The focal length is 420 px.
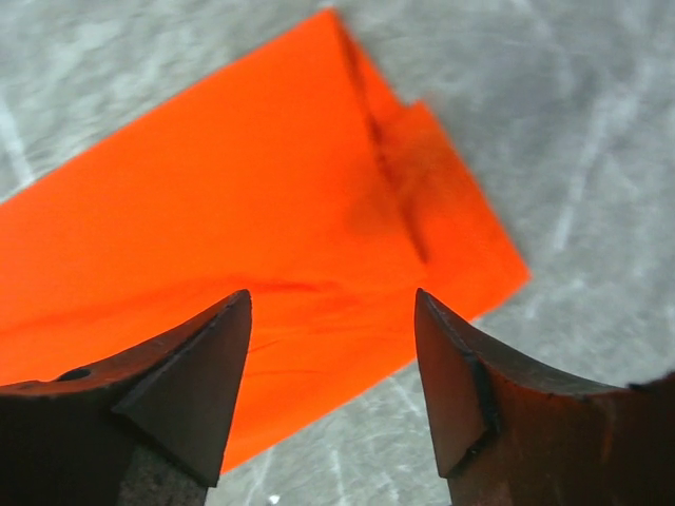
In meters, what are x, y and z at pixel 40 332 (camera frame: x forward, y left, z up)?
(0.227, 0.169, -0.045)

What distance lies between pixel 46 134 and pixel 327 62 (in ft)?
0.462

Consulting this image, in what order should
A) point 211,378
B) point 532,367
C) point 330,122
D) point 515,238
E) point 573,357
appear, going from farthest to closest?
1. point 573,357
2. point 515,238
3. point 330,122
4. point 211,378
5. point 532,367

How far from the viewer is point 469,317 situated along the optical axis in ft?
0.766

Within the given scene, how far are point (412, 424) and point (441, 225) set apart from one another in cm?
13.3

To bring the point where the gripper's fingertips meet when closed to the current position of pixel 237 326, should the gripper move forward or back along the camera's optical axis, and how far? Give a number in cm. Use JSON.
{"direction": "back", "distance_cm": 1.9}

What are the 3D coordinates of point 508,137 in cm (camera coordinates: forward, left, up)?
(21.3, -8.4, 5.8)

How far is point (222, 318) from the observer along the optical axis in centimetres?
11.5

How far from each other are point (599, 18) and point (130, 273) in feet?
0.883

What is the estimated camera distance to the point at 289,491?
0.905 feet

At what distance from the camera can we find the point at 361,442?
0.267 meters

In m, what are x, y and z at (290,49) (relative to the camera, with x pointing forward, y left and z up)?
(0.193, 0.026, 0.095)

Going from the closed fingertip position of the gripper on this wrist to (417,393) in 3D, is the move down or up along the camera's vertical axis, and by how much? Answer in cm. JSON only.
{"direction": "down", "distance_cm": 7.1}

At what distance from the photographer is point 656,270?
0.790 feet

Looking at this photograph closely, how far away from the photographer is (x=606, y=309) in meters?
0.247

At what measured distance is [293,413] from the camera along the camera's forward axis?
0.254 metres

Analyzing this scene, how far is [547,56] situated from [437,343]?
16.9 cm

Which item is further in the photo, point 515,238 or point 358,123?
point 515,238

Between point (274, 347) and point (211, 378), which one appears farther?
point (274, 347)

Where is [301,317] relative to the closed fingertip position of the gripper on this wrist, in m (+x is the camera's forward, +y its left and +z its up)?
(0.084, 0.020, -0.019)

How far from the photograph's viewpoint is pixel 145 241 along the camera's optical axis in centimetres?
21.6

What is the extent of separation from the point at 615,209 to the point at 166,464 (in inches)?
9.65

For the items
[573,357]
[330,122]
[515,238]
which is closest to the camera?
[330,122]

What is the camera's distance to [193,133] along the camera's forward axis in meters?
0.202

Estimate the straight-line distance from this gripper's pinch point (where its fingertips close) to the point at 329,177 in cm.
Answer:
8.2

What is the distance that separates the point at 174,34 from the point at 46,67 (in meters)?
0.062
